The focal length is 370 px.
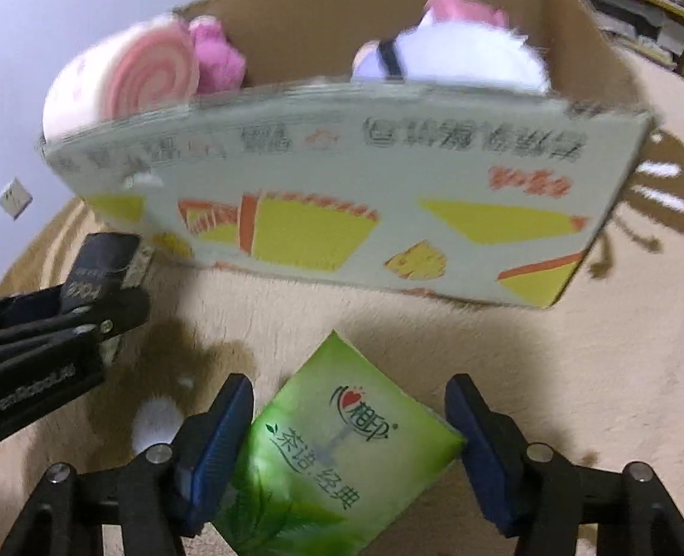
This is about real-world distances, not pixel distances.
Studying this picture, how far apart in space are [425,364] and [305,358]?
5.4 cm

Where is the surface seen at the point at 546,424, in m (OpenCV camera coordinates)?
(0.084, 0.060, 0.127)

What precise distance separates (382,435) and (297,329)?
88 millimetres

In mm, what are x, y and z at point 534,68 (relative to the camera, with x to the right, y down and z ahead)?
(63, -70, 96)

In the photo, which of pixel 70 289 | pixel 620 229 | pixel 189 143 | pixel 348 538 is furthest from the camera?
pixel 620 229

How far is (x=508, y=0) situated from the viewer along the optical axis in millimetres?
142

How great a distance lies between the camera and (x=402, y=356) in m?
0.16

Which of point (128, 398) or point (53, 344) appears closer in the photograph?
point (53, 344)

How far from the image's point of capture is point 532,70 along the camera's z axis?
9.6 centimetres

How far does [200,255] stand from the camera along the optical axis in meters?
0.19

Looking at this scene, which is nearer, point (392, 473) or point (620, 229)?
point (392, 473)

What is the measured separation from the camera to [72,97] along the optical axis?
11.2cm

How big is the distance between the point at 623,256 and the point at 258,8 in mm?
257

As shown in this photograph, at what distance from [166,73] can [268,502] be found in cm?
17.3

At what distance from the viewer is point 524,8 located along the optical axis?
0.469 feet

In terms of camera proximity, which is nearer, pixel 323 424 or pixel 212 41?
pixel 323 424

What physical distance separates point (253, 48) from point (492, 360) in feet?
0.78

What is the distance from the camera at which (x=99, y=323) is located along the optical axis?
0.412ft

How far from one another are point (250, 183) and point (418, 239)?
0.06 meters

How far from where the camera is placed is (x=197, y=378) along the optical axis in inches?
6.63

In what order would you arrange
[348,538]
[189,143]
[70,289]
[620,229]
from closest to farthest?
[348,538]
[189,143]
[70,289]
[620,229]

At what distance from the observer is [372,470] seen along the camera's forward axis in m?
0.09

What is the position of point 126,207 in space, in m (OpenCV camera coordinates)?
(-0.106, -0.035, 0.157)
